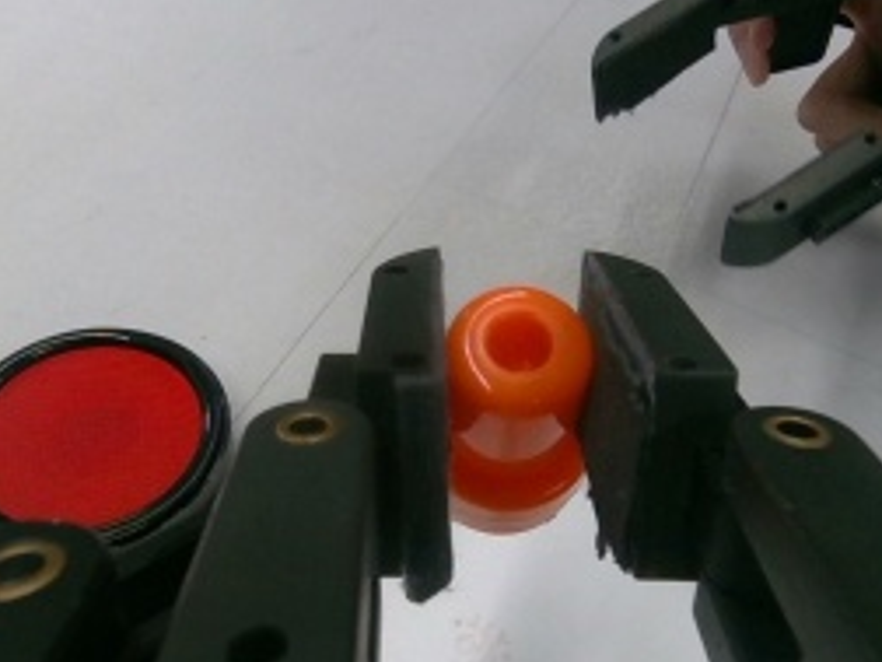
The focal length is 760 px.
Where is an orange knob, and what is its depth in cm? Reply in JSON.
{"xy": [516, 334], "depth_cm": 10.5}
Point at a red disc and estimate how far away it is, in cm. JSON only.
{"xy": [89, 425], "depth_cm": 19.3}
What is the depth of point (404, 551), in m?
0.088
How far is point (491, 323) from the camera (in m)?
0.104
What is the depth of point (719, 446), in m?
0.086
